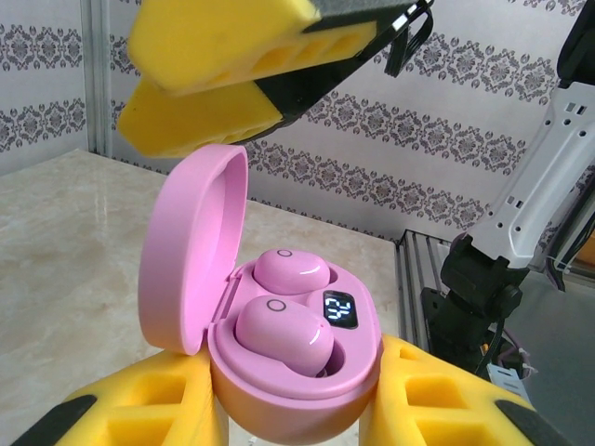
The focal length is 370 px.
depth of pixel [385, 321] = 20.2 inches
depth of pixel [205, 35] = 3.0 inches
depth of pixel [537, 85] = 24.5 inches
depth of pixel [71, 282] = 17.8 inches
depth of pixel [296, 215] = 29.1 inches
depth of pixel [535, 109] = 25.1 inches
